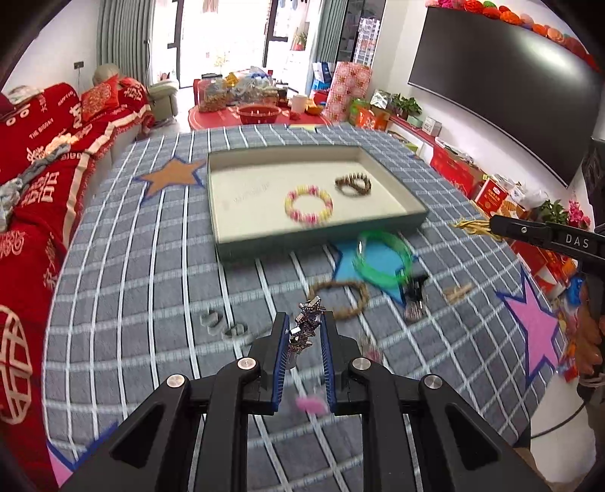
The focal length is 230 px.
**Question:** The point at [464, 111] is how far from the camera?
**Answer:** Measured from the camera, the point at [464, 111] is 1413mm away.

**Question:** Tell me how far into the scene the point at [492, 332] sits, measured from the camera.
**Answer:** Along the camera's viewing axis, the point at [492, 332] is 216mm out.

**Question:** The point at [431, 119] is how far from the camera?
**Answer:** The camera is separated from the point at [431, 119] by 1707mm.

**Question:** Tell me how far into the scene the point at [215, 432] sits, measured from the camera.
**Answer:** The camera is separated from the point at [215, 432] by 43mm.

**Question:** Judging by depth only, is the point at [455, 145] nearer to the viewer than the point at [245, 255]? Answer yes or no.
**Answer:** No.

**Question:** Let me check the distance from the point at [455, 145] to the point at [380, 256].
**Answer:** Measured in 3D, the distance from the point at [455, 145] to the point at [380, 256] is 2178mm.

**Question:** How far does the camera sit from the point at [380, 256]?
**Answer:** The distance between the camera and the point at [380, 256] comes out to 273mm.

